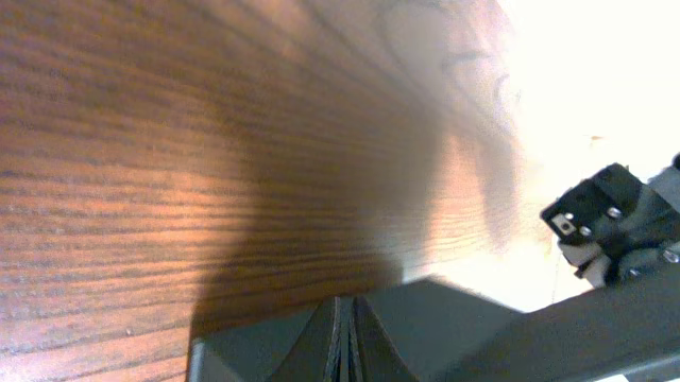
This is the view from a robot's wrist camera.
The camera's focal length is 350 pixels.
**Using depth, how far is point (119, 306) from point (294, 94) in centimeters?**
12.3 cm

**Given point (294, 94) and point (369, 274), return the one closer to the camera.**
point (294, 94)

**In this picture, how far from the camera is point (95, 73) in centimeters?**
11.5 cm

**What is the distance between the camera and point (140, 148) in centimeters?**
12.8 cm

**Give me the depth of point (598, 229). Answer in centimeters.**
23.1 cm

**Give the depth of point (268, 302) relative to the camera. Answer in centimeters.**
18.4 cm

